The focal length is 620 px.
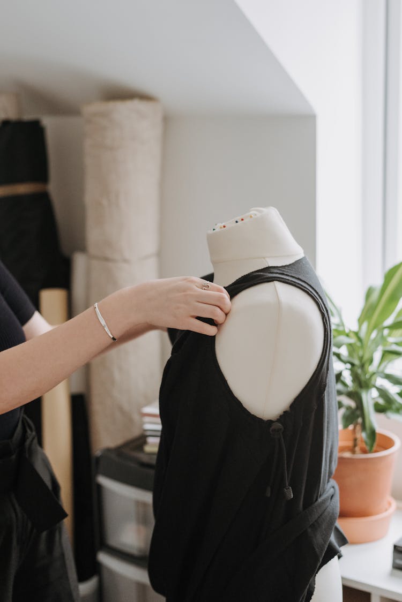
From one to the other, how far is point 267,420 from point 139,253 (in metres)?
1.25

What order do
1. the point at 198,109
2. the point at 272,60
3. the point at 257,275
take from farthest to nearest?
the point at 198,109
the point at 272,60
the point at 257,275

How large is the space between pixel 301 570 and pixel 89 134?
1.60 metres

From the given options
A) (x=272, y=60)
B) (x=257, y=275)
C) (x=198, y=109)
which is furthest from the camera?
(x=198, y=109)

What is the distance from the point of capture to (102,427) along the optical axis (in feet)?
7.29

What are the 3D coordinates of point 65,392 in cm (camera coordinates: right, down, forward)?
(-47, 32, 217)

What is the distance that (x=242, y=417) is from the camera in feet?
3.33

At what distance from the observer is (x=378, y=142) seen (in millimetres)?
2145

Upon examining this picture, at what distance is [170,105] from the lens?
2139mm

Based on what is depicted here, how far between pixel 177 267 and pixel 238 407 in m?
1.32

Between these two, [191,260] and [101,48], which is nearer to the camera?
[101,48]

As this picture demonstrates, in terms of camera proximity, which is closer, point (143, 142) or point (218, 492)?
point (218, 492)

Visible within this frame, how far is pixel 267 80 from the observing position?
1741 millimetres

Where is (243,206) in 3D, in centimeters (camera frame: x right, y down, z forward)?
(14, -31, 207)

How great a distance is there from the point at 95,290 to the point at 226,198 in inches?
22.0

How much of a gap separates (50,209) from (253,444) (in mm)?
1587

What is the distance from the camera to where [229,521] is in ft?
3.46

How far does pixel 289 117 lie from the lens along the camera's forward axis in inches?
74.7

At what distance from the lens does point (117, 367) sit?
7.10 feet

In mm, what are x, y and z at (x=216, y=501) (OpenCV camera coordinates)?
(26, 340, 1061)

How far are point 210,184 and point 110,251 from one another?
1.36 ft

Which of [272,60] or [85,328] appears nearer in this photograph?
[85,328]

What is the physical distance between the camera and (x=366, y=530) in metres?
1.63
